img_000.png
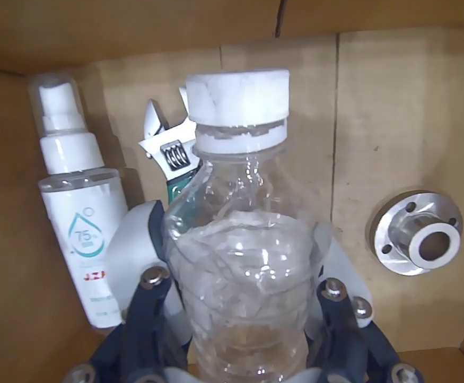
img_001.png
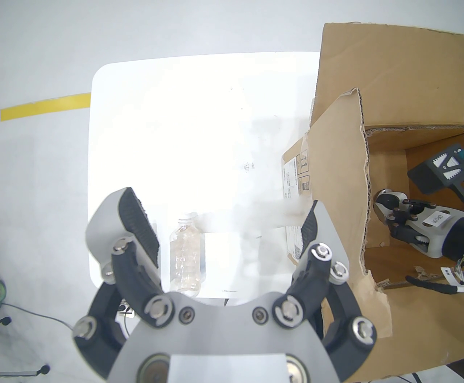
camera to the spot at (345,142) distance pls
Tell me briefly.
Roughly 0.155 meters from the viewpoint.

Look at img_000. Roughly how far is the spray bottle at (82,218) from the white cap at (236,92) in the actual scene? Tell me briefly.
approx 0.103 meters

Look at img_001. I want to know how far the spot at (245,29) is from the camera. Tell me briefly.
Estimated at 1.023 meters.

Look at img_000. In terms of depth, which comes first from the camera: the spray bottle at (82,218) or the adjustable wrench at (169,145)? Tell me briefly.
Closer: the spray bottle

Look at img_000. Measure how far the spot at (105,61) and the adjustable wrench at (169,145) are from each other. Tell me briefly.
I'd say 0.059 meters.

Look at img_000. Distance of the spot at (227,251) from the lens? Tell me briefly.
Depth: 0.082 meters.

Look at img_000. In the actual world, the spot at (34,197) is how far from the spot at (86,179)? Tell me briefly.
About 0.041 meters, straight-line.

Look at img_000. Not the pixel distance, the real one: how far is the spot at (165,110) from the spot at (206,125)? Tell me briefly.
Straight line: 0.086 meters.

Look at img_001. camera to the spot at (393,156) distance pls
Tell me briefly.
It's 0.390 meters away.

